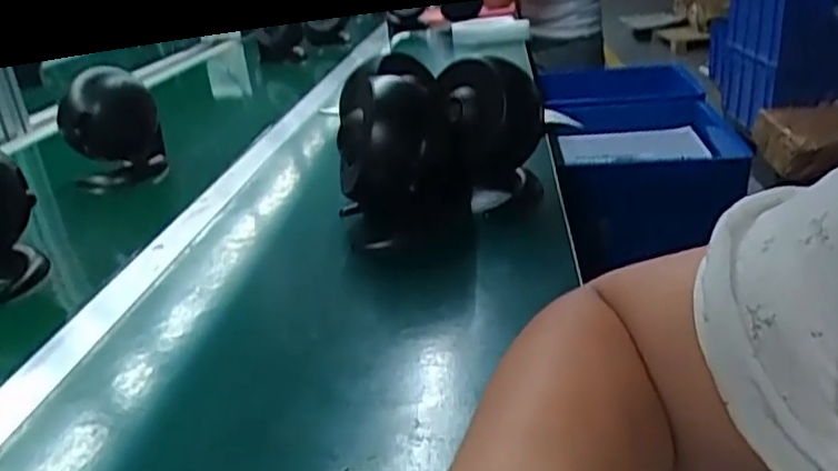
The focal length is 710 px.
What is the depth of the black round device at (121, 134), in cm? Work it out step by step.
Edges: (96, 66), (122, 186)
Actual span ≈ 15.4 cm
Apparent span = √((122 - 96)² + (186 - 66)²) = 123 px
Depth = focal length × actual span / apparent span = 710 × 15.4 / 123 = 88.9 cm
